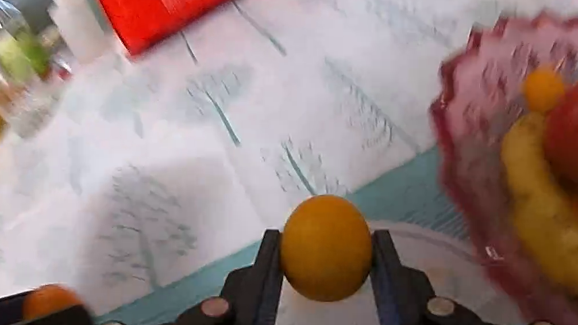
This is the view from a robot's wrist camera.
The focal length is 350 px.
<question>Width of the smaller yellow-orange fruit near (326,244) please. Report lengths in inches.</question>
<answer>1.1</answer>
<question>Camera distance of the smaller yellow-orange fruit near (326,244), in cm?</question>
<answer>10.1</answer>
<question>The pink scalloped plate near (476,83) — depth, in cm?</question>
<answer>20.7</answer>
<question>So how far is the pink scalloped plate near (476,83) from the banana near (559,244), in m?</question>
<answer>0.116</answer>
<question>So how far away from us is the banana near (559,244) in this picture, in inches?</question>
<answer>5.1</answer>
